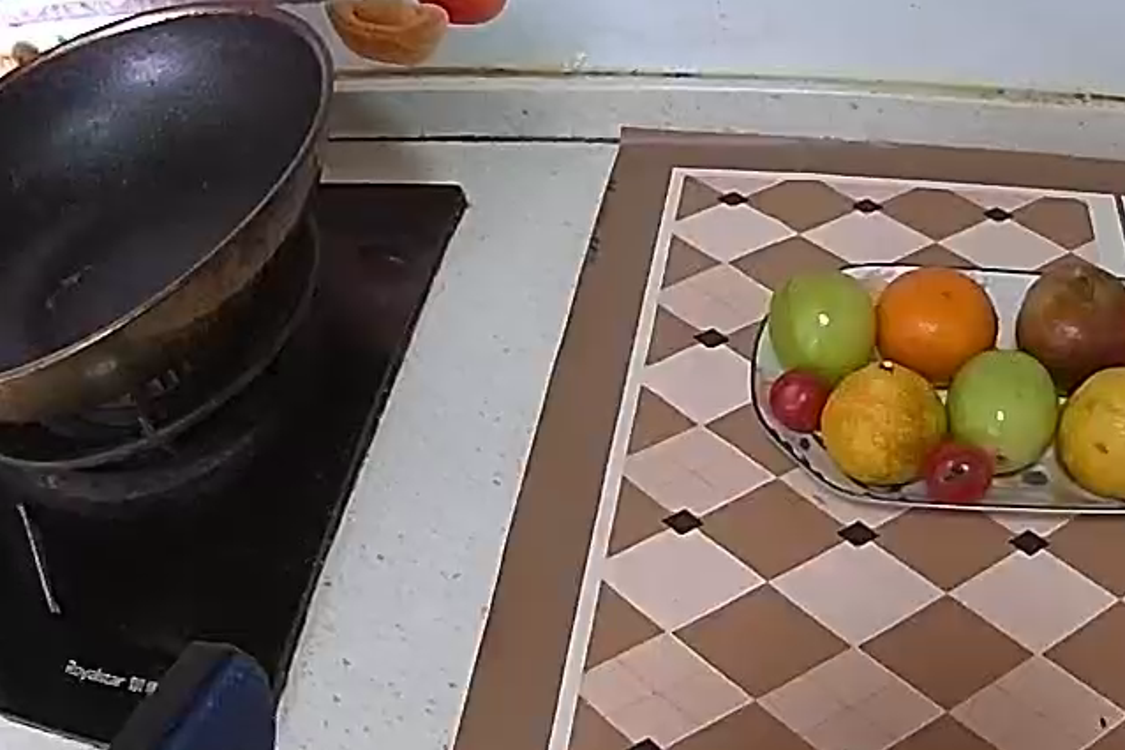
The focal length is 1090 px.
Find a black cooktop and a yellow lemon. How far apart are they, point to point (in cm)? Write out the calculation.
Black cooktop: at (41, 613), depth ≈ 47.6 cm
Yellow lemon: at (1118, 438), depth ≈ 47.1 cm
Gap in the image plane ≈ 54.7 cm
Depth gap = 47.6 - 47.1 = 0.5 cm
Straight-line distance = √(gap in the image plane² + depth gap²) = √(54.7² + 0.5²) = 54.7 cm
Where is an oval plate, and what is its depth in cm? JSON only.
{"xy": [1039, 486], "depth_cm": 51.2}
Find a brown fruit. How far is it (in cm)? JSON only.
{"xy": [1078, 325], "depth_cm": 52.1}
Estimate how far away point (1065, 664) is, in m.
0.458
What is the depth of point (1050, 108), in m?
0.679
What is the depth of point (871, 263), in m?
0.640
